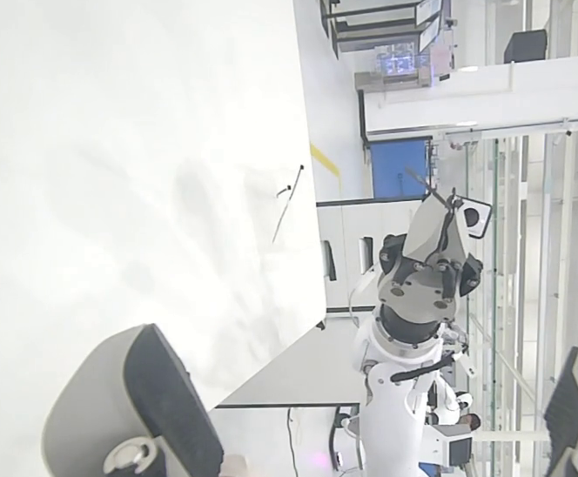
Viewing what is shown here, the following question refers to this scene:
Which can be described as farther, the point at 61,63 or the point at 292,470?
the point at 292,470

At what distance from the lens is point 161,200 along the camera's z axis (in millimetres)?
319

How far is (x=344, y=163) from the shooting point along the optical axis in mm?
3031

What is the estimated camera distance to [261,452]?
1.677m

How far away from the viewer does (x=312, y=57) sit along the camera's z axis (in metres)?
2.533

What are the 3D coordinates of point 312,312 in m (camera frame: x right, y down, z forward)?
(0.045, 0.129, 0.637)

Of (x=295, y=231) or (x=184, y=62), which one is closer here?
(x=184, y=62)

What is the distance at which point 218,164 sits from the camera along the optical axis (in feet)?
1.342

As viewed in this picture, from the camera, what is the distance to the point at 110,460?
80 mm

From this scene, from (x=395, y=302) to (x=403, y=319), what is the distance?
0.021m

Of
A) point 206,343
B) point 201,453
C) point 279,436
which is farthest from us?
point 279,436

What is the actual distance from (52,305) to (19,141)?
77 millimetres

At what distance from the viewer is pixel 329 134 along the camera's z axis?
271.3 cm

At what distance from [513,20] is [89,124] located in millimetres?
4748

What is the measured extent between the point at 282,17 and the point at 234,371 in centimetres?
50.0

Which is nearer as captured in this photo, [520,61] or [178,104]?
[178,104]

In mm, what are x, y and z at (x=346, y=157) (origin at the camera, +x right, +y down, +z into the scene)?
(477, -585, 3099)

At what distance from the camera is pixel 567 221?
378.6cm

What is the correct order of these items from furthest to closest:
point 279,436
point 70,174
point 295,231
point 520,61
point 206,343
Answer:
1. point 520,61
2. point 279,436
3. point 295,231
4. point 206,343
5. point 70,174

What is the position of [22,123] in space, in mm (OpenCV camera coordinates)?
(-119, -48, 224)

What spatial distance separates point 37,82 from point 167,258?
12.3 cm

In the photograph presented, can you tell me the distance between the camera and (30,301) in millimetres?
211

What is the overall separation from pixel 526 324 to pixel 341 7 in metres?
3.730
